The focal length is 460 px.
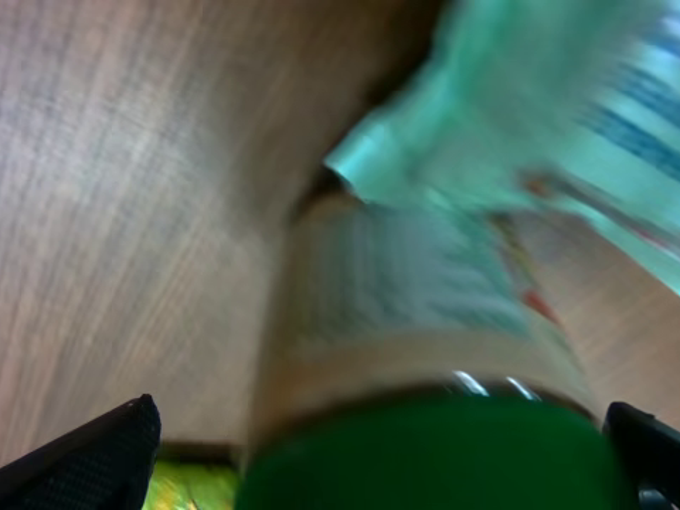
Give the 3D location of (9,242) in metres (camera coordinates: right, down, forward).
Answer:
(-0.087, -0.003, 0.128)

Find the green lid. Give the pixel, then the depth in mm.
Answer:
[425, 439], 62 mm

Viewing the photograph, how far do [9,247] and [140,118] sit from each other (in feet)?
0.19

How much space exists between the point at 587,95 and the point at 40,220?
0.13 metres

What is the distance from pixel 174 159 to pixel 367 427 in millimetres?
78

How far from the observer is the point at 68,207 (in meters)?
0.12

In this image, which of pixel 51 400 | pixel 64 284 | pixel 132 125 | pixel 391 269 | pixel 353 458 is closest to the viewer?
pixel 353 458

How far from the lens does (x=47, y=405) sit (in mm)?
177

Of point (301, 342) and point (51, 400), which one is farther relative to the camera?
point (51, 400)

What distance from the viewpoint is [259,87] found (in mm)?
100

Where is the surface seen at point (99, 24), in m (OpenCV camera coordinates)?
(-0.046, -0.045, 0.093)

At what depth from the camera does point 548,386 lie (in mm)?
71

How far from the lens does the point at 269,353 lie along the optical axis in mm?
89

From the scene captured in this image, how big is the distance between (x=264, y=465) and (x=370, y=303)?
30 mm

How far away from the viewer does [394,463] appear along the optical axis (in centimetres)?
6.1

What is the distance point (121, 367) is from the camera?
16.3 cm

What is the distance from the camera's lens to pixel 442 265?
0.09 meters

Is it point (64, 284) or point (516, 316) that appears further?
point (64, 284)
